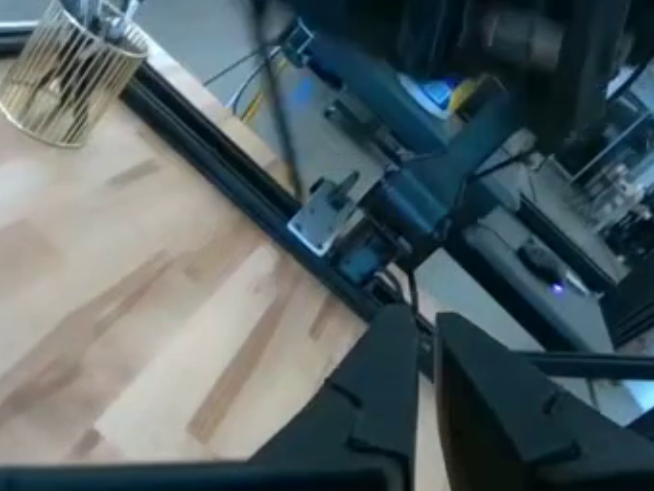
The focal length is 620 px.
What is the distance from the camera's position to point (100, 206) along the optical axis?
0.50 meters

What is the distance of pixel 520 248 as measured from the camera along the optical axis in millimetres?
1056

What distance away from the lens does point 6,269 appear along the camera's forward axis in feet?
1.31

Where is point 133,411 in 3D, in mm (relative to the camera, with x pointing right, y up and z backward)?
(-116, -100, -387)

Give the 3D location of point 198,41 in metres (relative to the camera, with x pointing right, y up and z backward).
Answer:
(-0.643, 1.033, -3.165)

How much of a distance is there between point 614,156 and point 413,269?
4.11 meters

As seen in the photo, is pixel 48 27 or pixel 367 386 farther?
pixel 48 27

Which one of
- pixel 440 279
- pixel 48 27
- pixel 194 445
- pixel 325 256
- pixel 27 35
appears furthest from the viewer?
pixel 440 279

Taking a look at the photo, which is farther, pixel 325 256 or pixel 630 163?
pixel 630 163

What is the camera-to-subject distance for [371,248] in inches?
25.65

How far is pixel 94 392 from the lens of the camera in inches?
14.94

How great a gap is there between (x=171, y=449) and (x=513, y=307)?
69.5 cm

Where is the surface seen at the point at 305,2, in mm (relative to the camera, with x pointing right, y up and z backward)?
(-8, 93, -237)

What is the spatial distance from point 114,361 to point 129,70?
239 mm

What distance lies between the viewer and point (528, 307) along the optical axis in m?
0.95

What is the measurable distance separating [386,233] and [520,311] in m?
0.42

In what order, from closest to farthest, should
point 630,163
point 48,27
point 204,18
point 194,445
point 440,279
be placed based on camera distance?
point 194,445
point 48,27
point 440,279
point 204,18
point 630,163

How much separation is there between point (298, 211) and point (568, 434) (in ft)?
2.06

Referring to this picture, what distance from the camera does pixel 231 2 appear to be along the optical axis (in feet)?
12.78

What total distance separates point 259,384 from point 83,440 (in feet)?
0.50

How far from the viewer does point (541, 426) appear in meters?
0.07

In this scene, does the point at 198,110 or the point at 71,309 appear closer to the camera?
the point at 71,309

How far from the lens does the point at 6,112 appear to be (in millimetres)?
502
